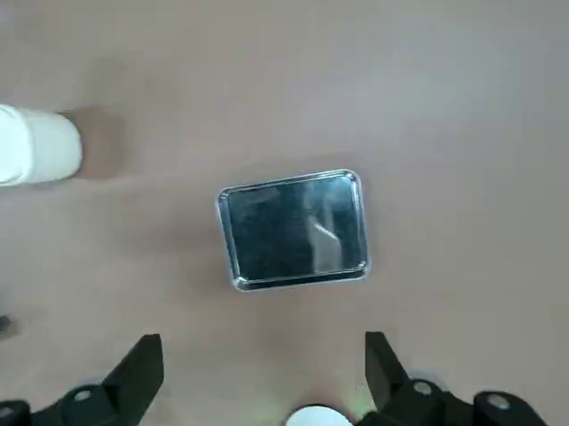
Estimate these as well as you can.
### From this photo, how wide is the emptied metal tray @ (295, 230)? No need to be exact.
26cm.

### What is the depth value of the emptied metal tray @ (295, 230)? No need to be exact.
64cm.

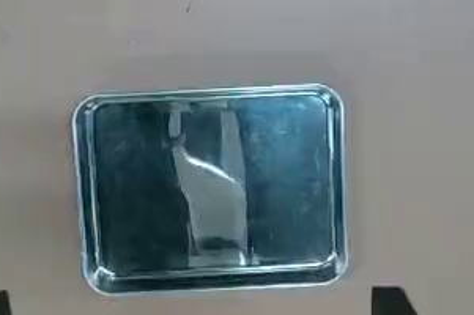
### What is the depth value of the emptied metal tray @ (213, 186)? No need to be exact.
61cm.

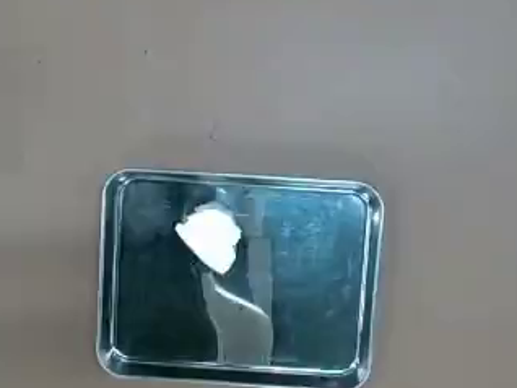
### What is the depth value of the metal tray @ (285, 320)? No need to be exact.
61cm.

